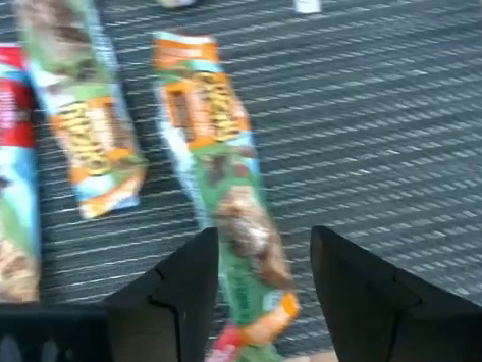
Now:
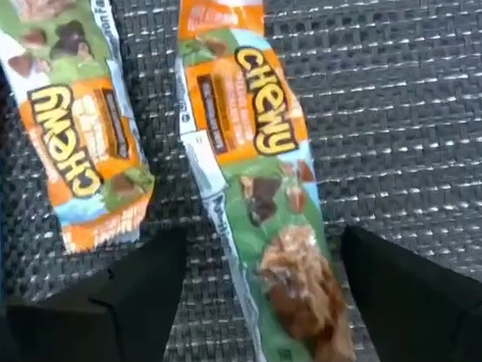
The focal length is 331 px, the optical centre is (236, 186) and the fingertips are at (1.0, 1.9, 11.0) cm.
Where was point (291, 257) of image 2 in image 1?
[238, 206]
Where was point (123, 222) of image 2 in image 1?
[125, 192]
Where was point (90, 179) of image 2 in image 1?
[101, 162]
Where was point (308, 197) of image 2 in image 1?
[249, 167]
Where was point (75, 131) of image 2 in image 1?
[92, 131]
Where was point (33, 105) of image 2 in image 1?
[61, 115]
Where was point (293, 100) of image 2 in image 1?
[239, 105]
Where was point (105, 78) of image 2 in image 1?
[110, 95]
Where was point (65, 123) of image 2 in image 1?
[85, 126]
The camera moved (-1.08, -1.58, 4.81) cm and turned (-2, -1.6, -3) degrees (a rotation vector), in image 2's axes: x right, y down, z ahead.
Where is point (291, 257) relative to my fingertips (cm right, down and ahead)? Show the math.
In image 1: (238, 206)
Lens distortion: small
Without the rotation = (238, 206) rotated by (2, 1.6, 3) degrees = (246, 195)
Disparity in y = 195 - 257 = -62 px
Pixels from centre = 195 - 186 = 9 px
Depth = (focal length * move down - pixels from centre * move ahead) / disparity = (331 * (-1.58) - 9 * 4.81) / (-62) = (-522.98 - 43.29) / (-62) = -566.27 / (-62) = 9.1 cm
Right of the camera = (x - centre x) * depth / focal length = (291 - 236) * 9.1 / 331 = 1.5 cm
Down from the camera = (y - centre y) * depth / focal length = (257 - 186) * 9.1 / 331 = 2.0 cm
From the fingertips = (right, down, depth) - fingertips = (1.5, 2.0, 9.1) - (1.0, 1.9, 11.0) = (0.5, 0.1, -1.9) cm
Would closing now pinch that exact spot? yes
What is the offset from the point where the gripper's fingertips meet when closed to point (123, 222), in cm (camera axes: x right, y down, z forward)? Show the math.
In image 1: (125, 192)
Lens distortion: small
Without the rotation = (125, 192) rotated by (2, 1.6, 3) degrees = (135, 175)
Disparity in y = 175 - 222 = -47 px
Pixels from centre = 175 - 186 = -11 px
Depth = (focal length * move down - pixels from centre * move ahead) / disparity = (331 * (-1.58) - (-11) * 4.81) / (-47) = (-522.98 - (-52.91)) / (-47) = -470.07 / (-47) = 10.0 cm
Right of the camera = (x - centre x) * depth / focal length = (123 - 236) * 10.0 / 331 = -3.4 cm
Down from the camera = (y - centre y) * depth / focal length = (222 - 186) * 10.0 / 331 = 1.1 cm
From the fingertips = (right, down, depth) - fingertips = (-3.4, 1.1, 10.0) - (1.0, 1.9, 11.0) = (-4.4, -0.8, -1.0) cm
Would closing now pinch that exact spot? maybe
